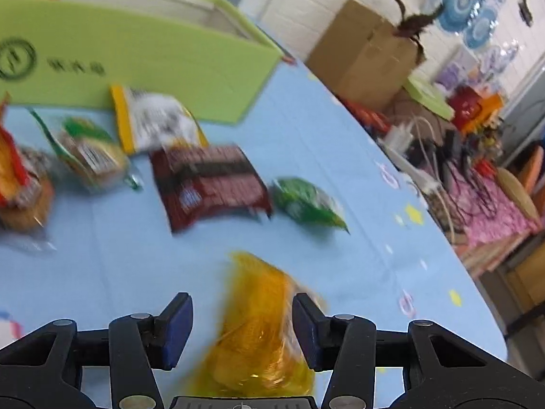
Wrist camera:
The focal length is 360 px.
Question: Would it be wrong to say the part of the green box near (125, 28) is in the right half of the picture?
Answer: yes

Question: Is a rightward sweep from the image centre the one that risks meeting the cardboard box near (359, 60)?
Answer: yes

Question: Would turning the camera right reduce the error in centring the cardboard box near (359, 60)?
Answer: yes

